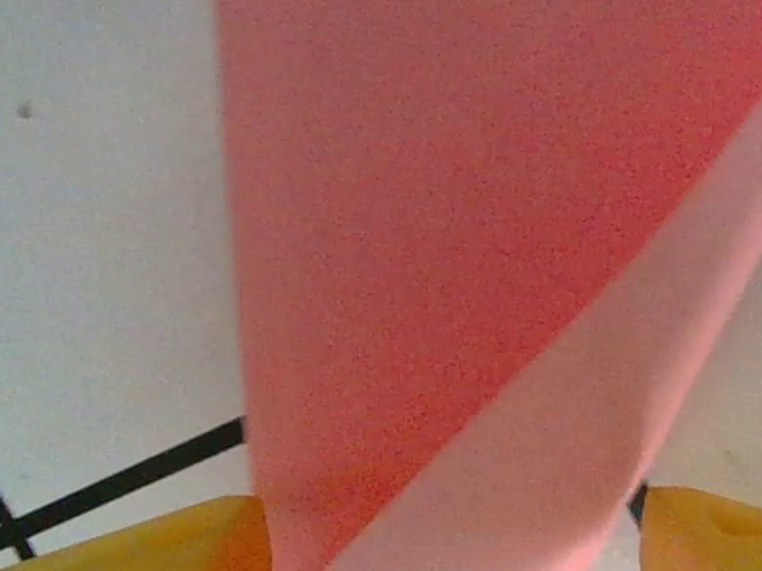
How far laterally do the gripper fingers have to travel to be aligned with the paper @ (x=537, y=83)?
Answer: Right: 11 millimetres.
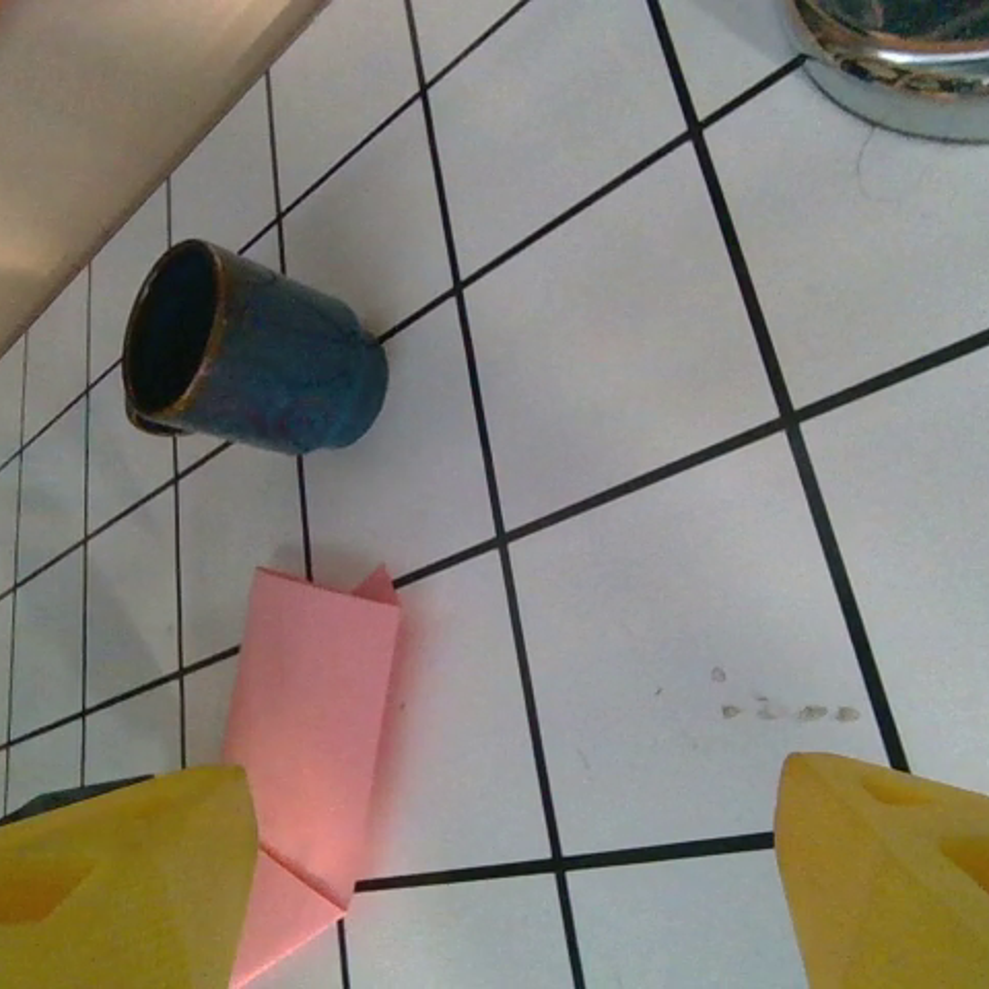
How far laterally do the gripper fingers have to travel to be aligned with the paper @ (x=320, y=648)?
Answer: Left: 65 millimetres.
